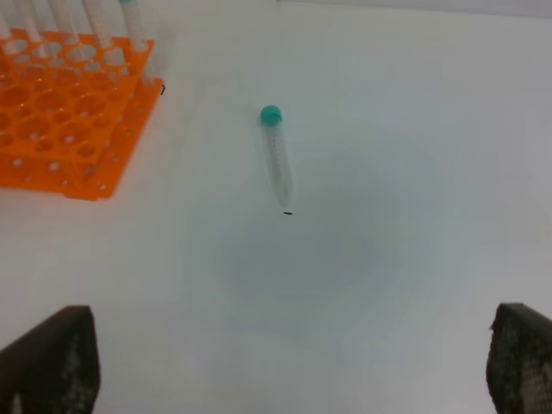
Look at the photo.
Input: how far do the fingers have to go forward to get to the test tube at (278, 164)
Output: Around 38.8 centimeters
